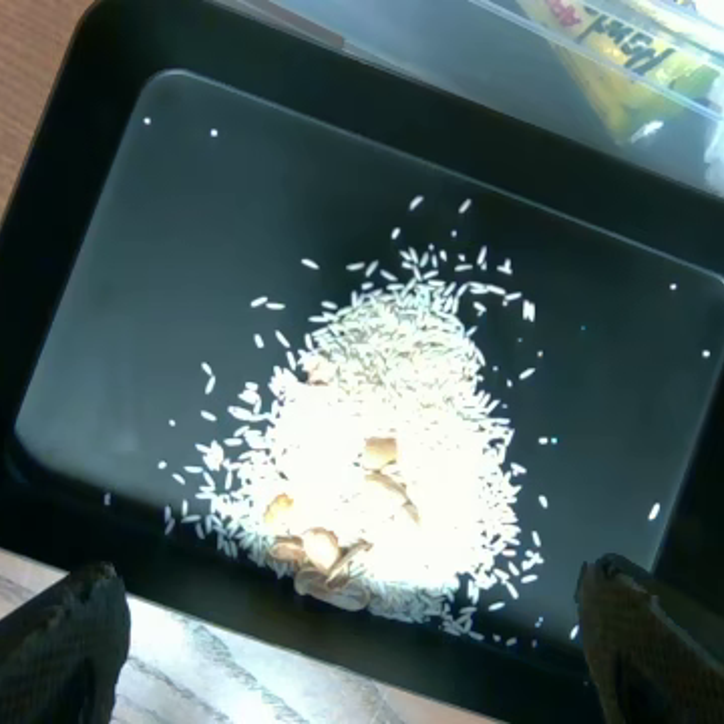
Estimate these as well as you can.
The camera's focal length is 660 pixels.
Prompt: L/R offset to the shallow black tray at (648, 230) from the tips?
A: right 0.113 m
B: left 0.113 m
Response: A

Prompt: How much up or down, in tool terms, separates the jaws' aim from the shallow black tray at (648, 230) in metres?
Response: Up 0.010 m.

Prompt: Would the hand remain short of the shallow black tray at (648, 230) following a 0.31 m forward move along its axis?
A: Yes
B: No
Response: B

